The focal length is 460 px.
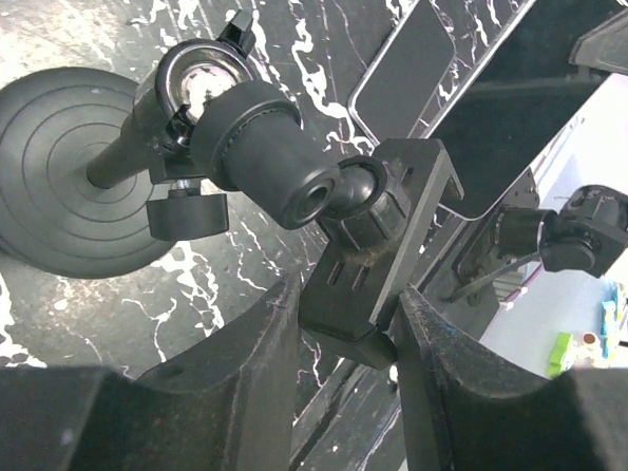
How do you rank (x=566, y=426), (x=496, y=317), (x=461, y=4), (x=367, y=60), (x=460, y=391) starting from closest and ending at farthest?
(x=566, y=426) → (x=460, y=391) → (x=367, y=60) → (x=461, y=4) → (x=496, y=317)

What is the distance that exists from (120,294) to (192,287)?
44 mm

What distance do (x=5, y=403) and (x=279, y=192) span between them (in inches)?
2.81

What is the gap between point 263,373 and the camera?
0.085 metres

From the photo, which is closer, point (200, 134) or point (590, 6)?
point (200, 134)

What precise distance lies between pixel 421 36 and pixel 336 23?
0.344ft

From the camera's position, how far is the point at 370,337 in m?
0.123

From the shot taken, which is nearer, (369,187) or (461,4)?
(369,187)

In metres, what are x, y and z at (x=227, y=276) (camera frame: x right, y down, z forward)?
(-0.059, 0.028, 0.324)

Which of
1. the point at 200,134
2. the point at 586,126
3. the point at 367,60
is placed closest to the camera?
the point at 200,134

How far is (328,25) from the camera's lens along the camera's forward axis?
35.9cm

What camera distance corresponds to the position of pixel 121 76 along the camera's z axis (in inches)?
10.19

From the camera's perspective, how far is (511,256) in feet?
1.713

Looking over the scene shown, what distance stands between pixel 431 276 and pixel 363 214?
1.235ft

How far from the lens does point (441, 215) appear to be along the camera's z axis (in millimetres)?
475

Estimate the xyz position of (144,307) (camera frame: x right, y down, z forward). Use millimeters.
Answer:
(-103, 44, 290)

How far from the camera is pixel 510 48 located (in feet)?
0.768

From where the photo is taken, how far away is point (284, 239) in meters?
0.351

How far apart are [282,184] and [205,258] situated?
0.224 meters

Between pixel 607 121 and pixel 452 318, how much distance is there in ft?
1.385

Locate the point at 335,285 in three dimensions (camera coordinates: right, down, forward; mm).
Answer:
(6, 14, 131)

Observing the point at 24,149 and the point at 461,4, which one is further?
the point at 461,4

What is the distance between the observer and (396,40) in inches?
15.87
